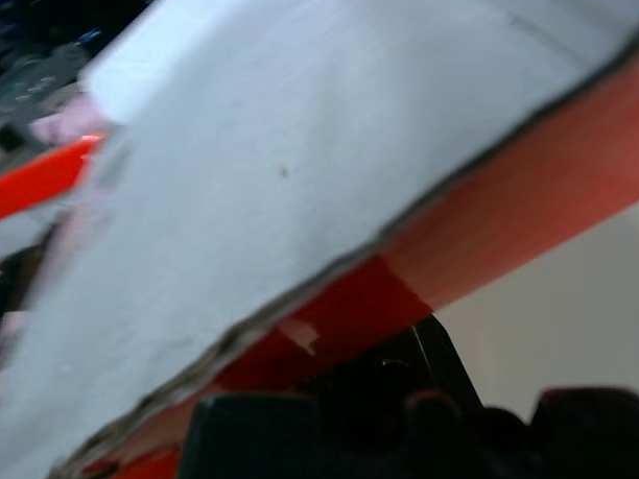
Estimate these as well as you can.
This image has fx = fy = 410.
**Question:** distance from camera to the surface at (479, 265)?
1: 58 mm 2: 91 mm
**Answer:** 2

**Question:** The surface at (313, 329) — depth?
1: 88 mm 2: 43 mm 3: 61 mm
**Answer:** 1

**Question:** What depth does the camera see the surface at (325, 307) at?
1: 86 mm 2: 42 mm 3: 21 mm 4: 173 mm
**Answer:** 1

**Question:** What's the depth of the surface at (631, 194) in this frame?
1: 86 mm 2: 123 mm
**Answer:** 1

